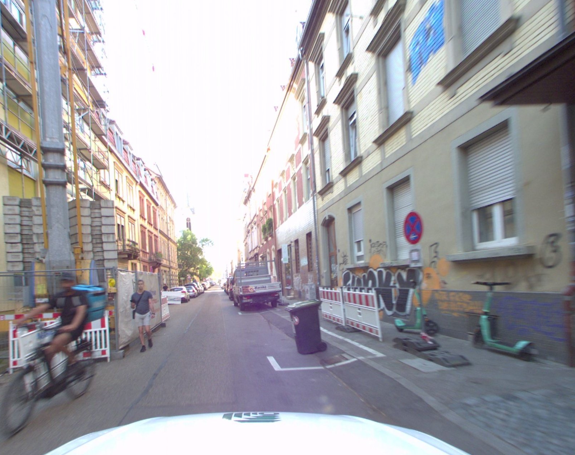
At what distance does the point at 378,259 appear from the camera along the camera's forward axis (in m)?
10.9

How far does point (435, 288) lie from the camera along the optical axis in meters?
7.87

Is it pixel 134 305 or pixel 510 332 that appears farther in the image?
pixel 134 305

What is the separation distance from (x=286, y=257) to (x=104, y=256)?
12878 mm

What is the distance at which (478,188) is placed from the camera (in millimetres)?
7328

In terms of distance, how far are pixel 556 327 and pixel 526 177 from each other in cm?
228

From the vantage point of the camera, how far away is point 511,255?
6165mm

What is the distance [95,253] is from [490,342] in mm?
11017

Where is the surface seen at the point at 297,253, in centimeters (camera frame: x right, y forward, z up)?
(49, 2196, -168)

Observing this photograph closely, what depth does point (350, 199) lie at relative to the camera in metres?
13.0

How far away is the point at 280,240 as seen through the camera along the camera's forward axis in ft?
86.8

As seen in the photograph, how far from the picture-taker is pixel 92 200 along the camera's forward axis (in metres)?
11.3

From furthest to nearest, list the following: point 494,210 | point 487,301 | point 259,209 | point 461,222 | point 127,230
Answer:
point 259,209 → point 127,230 → point 461,222 → point 494,210 → point 487,301

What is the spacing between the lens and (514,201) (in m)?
6.21

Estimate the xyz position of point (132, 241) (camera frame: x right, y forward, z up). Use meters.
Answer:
(-13.41, 28.58, -1.13)

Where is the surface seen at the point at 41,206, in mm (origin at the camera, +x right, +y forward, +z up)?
(-7335, 9750, 634)

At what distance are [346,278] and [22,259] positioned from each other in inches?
433

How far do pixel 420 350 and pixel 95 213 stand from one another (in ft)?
34.4

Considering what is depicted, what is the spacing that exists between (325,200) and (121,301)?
412 inches

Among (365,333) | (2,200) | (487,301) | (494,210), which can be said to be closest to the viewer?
(487,301)

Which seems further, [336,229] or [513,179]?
[336,229]

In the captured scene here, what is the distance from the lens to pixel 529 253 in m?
5.87

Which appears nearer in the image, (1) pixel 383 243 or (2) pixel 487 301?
(2) pixel 487 301
